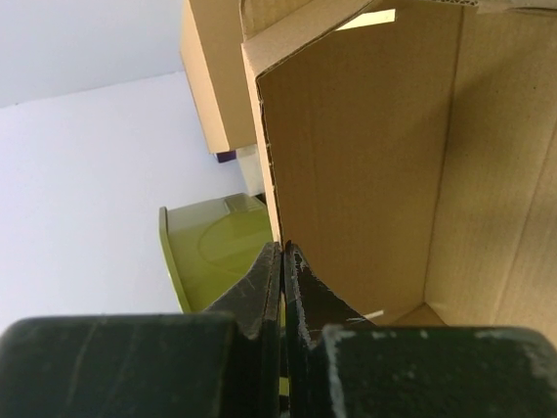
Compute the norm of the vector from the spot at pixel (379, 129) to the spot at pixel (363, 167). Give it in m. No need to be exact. Best guess: 0.02 m.
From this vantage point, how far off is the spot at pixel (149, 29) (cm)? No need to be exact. Maybe 68 cm.
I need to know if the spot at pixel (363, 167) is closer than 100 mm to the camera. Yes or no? no
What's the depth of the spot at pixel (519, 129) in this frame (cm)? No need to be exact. Approximately 14 cm.
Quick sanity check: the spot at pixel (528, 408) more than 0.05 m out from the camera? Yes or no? no
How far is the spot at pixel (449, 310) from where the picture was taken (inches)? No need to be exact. 9 in.
